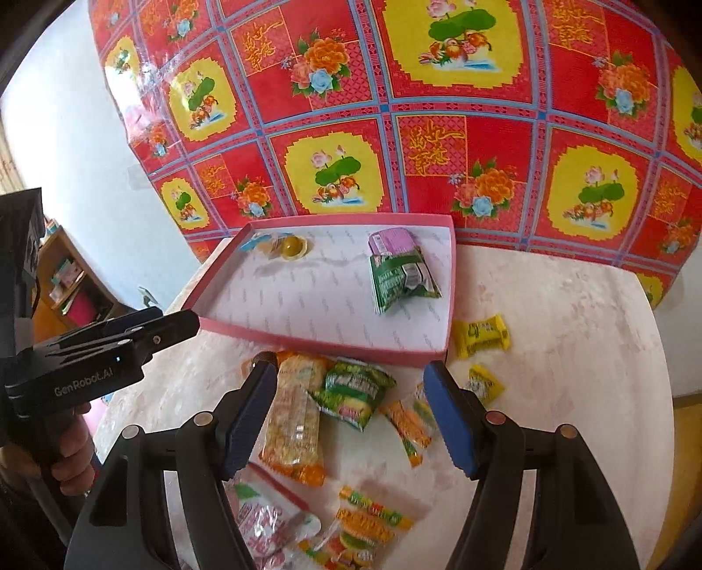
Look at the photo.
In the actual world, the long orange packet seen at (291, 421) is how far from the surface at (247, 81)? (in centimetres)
32.9 cm
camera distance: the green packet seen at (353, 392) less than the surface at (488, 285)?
Yes
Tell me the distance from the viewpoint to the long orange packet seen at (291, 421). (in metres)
0.172 m
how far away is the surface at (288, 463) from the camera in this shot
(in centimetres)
15.3 cm
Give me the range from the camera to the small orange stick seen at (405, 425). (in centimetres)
15.5 cm
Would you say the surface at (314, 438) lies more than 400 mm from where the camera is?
No
